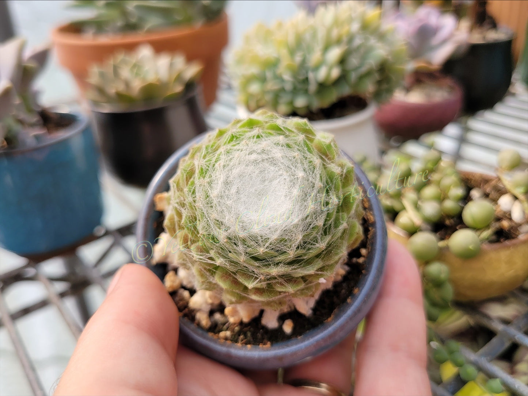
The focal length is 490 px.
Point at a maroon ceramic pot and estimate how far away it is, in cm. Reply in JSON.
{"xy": [418, 115], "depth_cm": 39.3}
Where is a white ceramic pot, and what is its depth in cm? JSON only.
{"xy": [348, 131], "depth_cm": 34.6}
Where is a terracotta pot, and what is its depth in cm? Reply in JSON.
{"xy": [160, 41], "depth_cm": 41.7}
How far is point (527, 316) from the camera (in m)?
0.283
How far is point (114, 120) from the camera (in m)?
0.333
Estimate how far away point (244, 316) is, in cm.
24.3
